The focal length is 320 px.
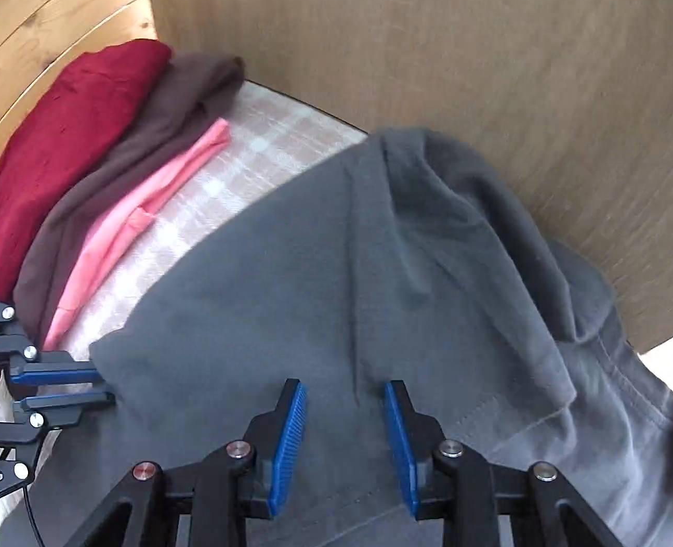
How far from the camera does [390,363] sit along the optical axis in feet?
0.396

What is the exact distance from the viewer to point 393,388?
108mm

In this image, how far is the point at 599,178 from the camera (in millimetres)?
93

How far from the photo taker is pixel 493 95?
0.107m

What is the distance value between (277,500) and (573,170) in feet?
0.512

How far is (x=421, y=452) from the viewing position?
0.072 m

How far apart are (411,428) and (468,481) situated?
2.8 centimetres

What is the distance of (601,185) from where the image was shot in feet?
0.311

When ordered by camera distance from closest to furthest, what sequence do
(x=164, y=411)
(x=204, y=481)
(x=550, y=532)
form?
(x=550, y=532)
(x=204, y=481)
(x=164, y=411)

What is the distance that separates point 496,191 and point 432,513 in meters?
0.128

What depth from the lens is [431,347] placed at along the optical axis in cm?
12.3

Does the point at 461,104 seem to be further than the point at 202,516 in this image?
Yes

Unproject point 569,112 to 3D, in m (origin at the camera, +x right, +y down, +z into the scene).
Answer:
(0.088, -0.065, 0.086)

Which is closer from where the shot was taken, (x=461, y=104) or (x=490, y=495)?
(x=490, y=495)

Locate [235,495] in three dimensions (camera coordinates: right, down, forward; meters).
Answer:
(-0.024, 0.049, 0.057)

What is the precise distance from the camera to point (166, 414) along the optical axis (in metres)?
0.106

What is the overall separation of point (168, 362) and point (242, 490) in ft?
0.234

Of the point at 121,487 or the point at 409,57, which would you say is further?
the point at 409,57

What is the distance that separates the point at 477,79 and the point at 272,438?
0.152 metres

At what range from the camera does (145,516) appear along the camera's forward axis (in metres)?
0.044

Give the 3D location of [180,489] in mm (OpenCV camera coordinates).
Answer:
(-40, 52, 59)

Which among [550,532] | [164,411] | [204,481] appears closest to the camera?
[550,532]

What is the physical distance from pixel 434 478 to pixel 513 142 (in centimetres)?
13.2
